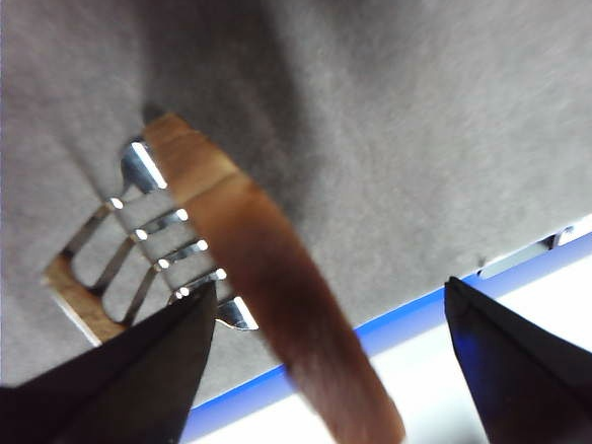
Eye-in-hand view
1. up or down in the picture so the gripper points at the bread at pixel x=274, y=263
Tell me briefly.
Up.
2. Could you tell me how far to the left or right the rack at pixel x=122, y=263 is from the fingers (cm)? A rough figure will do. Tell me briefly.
About 10 centimeters left.
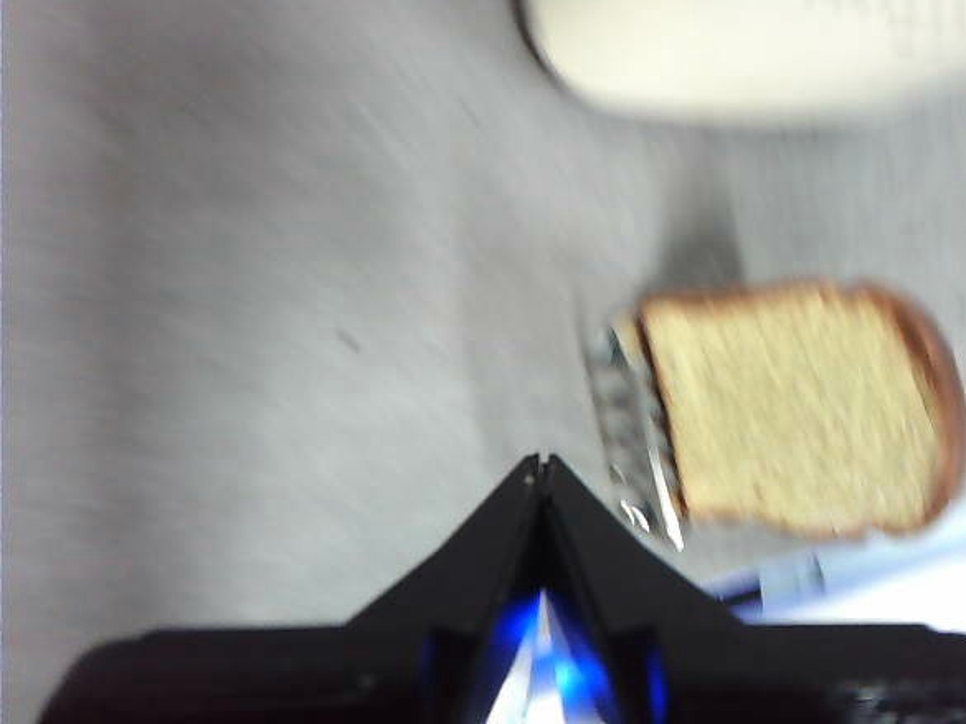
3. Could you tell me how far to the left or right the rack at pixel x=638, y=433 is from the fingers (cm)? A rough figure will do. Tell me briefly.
About 5 centimeters right.
